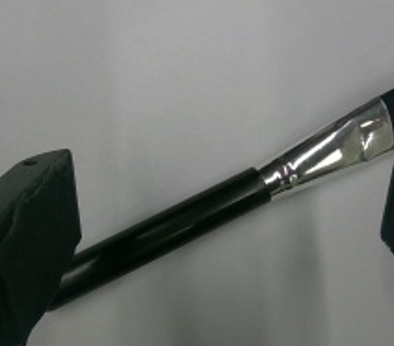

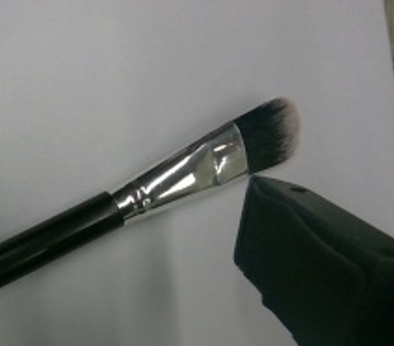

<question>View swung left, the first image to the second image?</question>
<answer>no</answer>
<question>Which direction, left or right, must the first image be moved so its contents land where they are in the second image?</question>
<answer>left</answer>
